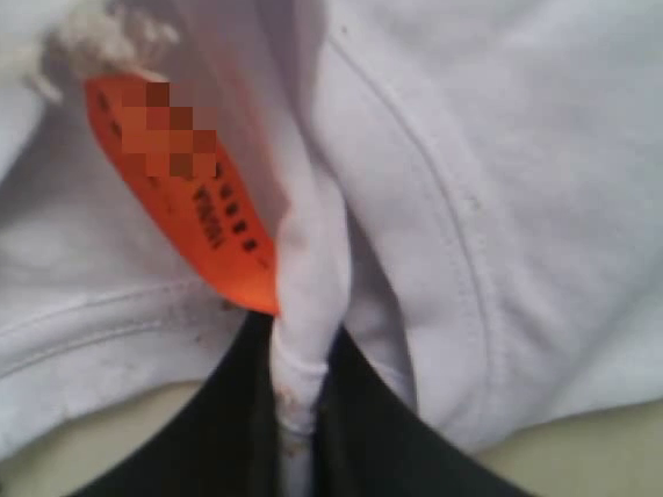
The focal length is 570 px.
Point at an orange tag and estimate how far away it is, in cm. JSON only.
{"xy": [177, 166], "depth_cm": 10.4}
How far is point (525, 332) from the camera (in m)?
0.128
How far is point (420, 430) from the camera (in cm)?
7.3
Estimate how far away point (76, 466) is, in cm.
13.7
